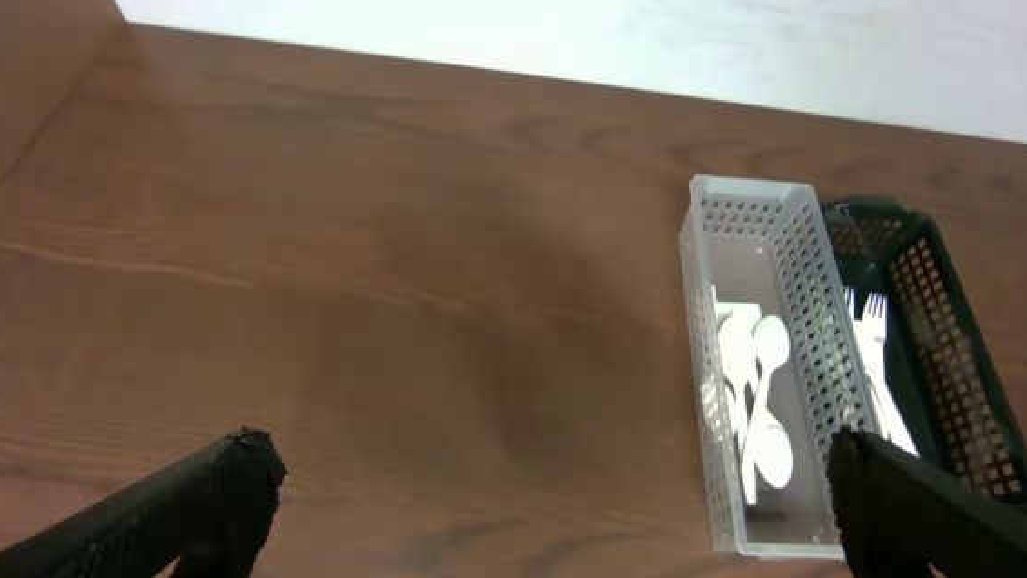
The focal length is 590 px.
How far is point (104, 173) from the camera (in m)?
0.629
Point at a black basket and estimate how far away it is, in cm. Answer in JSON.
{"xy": [893, 259], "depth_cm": 61.9}
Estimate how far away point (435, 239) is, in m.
0.623
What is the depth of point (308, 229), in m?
0.615
